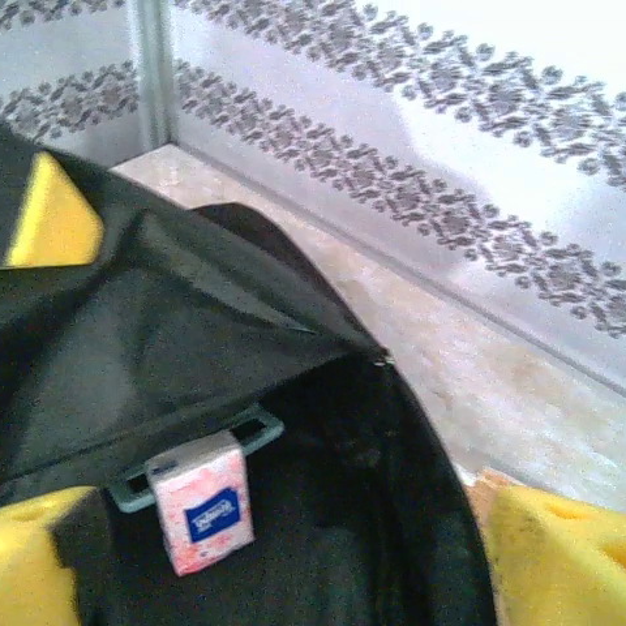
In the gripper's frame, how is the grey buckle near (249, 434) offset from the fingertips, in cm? 2.8 left / 13.1 down / 18.7 forward
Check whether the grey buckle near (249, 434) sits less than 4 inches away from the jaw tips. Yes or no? No
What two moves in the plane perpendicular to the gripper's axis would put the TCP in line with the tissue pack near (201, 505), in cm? 5.3 left / 14.7 down
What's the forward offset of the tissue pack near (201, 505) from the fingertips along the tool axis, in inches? 5.7
